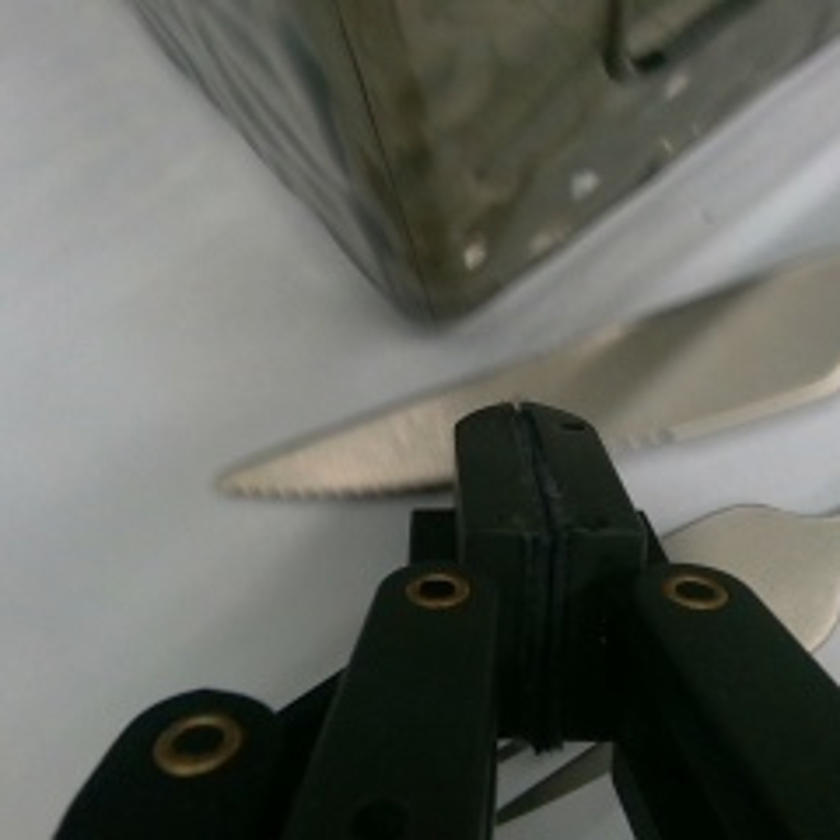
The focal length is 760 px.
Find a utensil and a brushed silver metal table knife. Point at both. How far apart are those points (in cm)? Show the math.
Utensil: at (789, 551), depth ≈ 10.9 cm
Brushed silver metal table knife: at (743, 355), depth ≈ 12.0 cm
Offset across the image ≈ 2.9 cm
Depth offset = 12.0 - 10.9 = 1.1 cm
Total distance = sqrt(offset across the image^2 + depth offset^2) = sqrt(2.9^2 + 1.1^2) = 3.1 cm
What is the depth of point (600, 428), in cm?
11.6
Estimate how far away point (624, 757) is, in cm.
7.5
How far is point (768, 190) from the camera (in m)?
0.132
